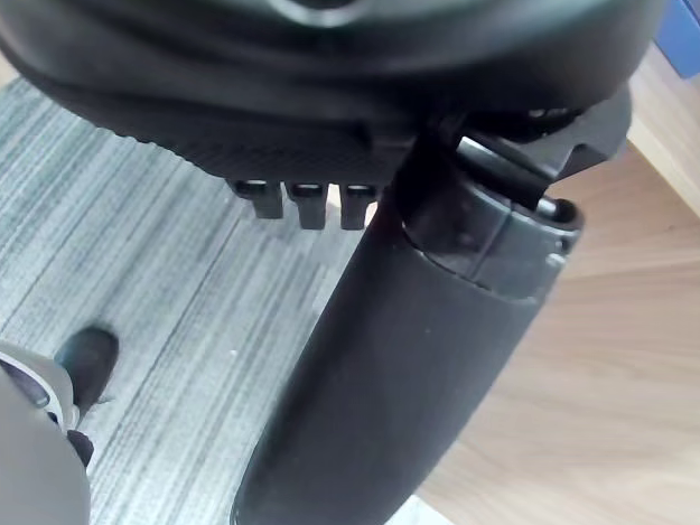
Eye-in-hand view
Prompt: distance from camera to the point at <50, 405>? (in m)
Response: approx. 0.253 m

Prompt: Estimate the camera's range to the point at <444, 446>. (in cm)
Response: approx. 6.2 cm

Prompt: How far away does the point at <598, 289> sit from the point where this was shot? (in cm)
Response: approx. 52.2 cm

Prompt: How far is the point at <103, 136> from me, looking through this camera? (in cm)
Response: approx. 55.0 cm

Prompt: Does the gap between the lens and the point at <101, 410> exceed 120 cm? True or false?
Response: false

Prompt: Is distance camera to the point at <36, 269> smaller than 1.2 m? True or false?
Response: true

